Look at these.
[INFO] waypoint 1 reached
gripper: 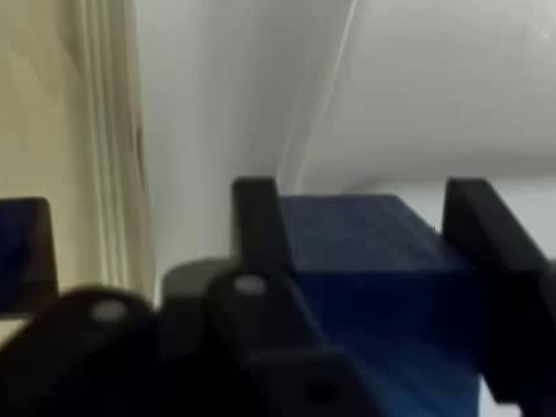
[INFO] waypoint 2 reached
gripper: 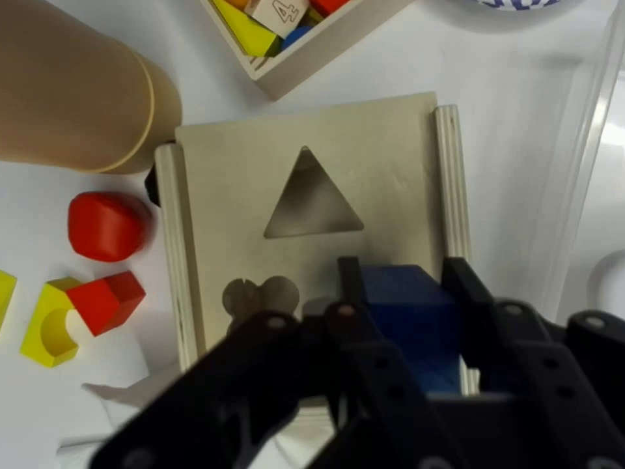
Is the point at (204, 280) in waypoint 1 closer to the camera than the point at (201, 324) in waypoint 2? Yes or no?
yes
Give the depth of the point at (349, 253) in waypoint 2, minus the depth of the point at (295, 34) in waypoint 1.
-163 millimetres
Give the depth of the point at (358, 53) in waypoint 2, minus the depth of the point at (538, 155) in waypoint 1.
-70 millimetres
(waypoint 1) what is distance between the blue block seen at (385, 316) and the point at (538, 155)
283 millimetres
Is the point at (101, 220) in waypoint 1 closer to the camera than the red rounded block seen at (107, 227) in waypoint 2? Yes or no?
yes
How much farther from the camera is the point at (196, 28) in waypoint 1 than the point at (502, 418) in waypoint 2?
292 millimetres
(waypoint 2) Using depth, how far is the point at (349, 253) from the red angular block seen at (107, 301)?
202 millimetres
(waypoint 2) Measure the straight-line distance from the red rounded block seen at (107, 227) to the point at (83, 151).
68 millimetres
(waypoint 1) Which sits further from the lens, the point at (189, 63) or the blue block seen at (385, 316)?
the point at (189, 63)
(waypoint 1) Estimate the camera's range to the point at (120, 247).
262 millimetres
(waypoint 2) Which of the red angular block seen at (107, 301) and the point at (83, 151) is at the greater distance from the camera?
the red angular block seen at (107, 301)
